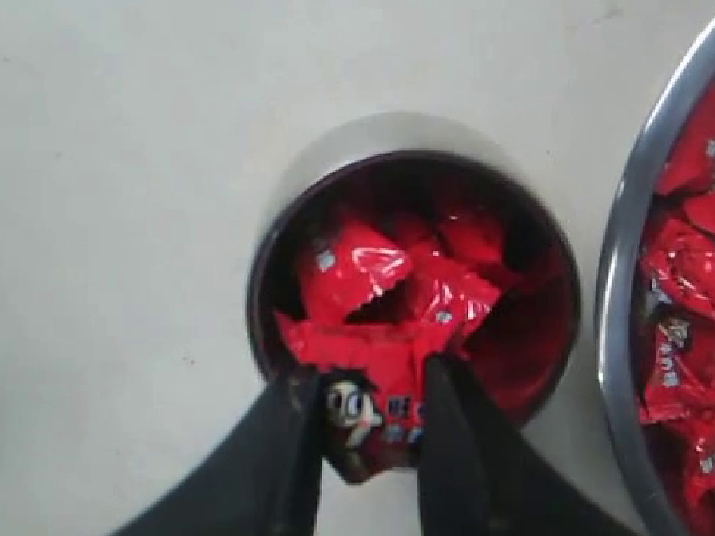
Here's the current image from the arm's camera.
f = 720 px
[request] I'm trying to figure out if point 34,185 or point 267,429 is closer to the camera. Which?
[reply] point 267,429
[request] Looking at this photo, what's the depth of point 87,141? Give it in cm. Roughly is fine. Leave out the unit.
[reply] 21
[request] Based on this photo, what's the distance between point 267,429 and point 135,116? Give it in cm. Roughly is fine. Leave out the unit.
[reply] 15
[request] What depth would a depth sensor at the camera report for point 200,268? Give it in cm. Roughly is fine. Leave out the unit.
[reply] 22
